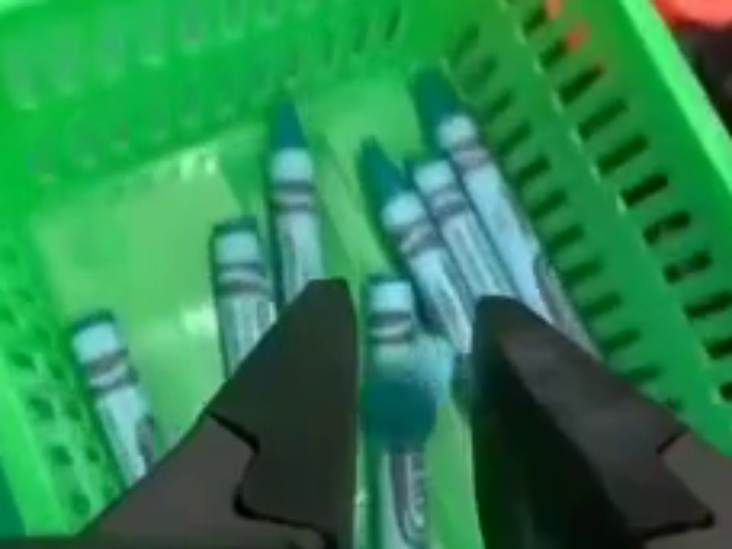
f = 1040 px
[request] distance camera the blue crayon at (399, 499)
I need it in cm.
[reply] 19.9 cm.
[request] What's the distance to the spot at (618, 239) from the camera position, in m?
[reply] 0.188 m.
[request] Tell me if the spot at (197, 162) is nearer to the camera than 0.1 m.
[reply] No.
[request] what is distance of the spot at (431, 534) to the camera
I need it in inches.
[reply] 8.1 in.
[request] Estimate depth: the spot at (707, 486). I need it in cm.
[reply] 6.8 cm.
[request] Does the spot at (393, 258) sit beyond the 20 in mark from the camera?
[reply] No.
